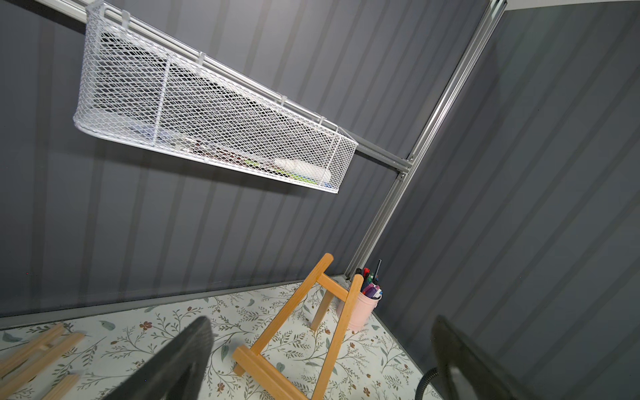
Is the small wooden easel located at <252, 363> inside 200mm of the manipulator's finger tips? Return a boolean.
false
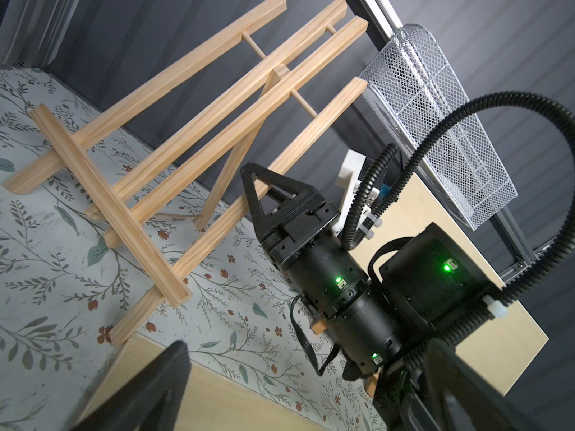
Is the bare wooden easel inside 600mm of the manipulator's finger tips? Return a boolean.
true
